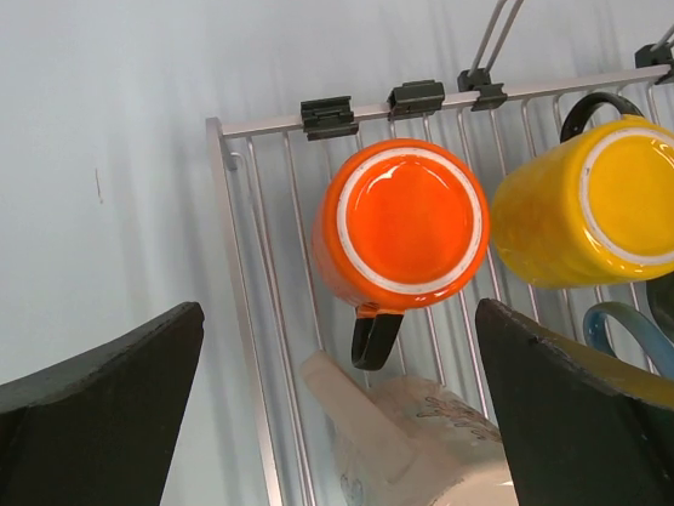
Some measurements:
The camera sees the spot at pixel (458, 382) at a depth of 0.34 m.
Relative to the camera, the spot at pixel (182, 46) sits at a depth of 0.35 m.
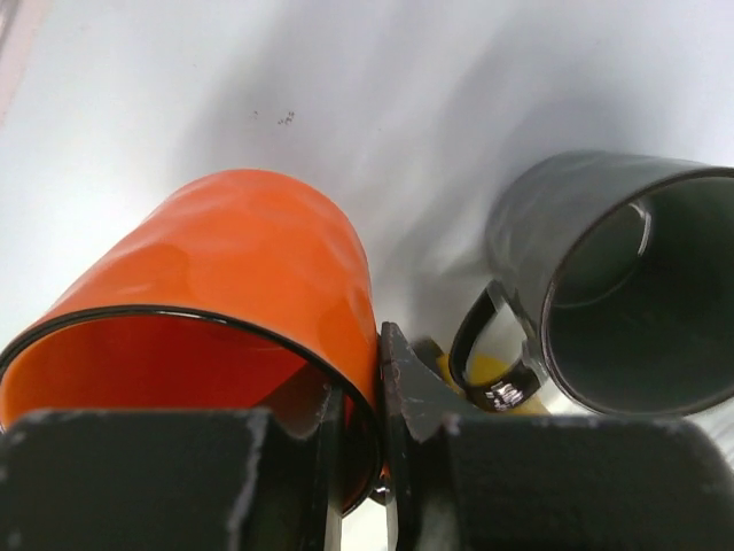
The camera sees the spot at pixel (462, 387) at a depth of 0.18 m.
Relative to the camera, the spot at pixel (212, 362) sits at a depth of 0.15 m.
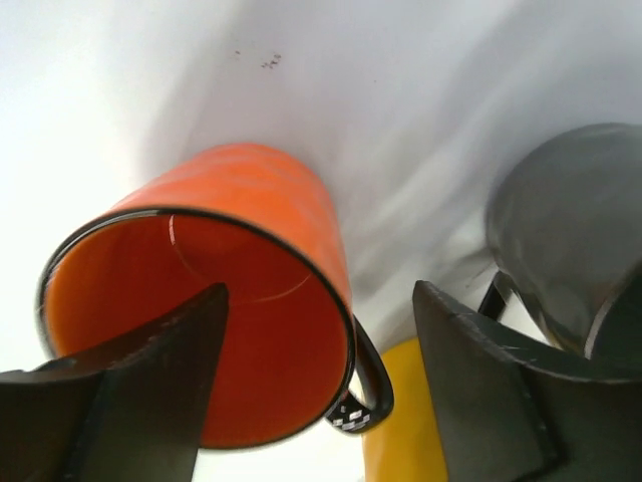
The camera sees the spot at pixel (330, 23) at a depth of 0.15 m.
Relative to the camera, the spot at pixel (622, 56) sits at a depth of 0.15 m.
